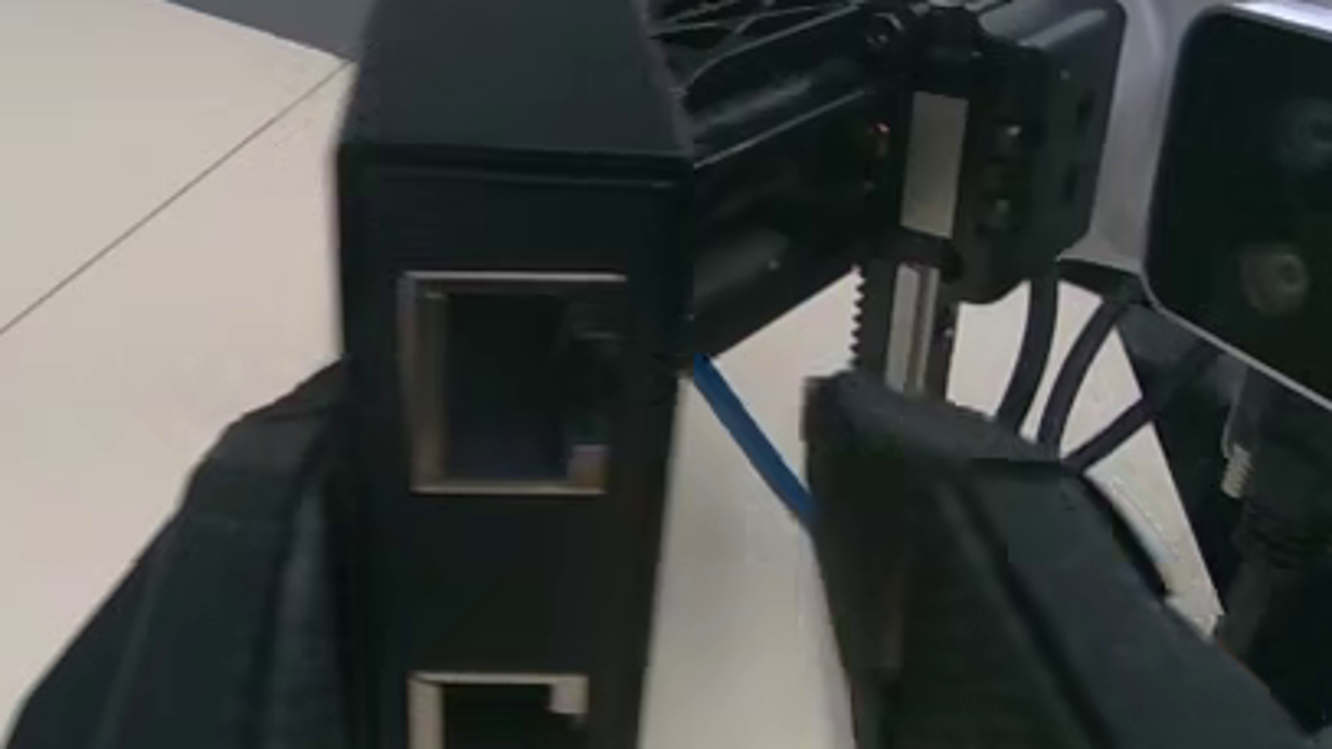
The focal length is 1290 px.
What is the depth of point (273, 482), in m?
0.082
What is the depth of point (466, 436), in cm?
8.6
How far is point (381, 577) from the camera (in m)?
0.089
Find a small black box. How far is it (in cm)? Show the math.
Pixel: (518, 139)
Edges: (351, 410), (672, 410)
Apparent span = 672 - 351 = 321 px
Physical span ≈ 2.2 cm
Depth = focal length * physical span / apparent span = 1290 * 2.2 / 321 = 8.8 cm
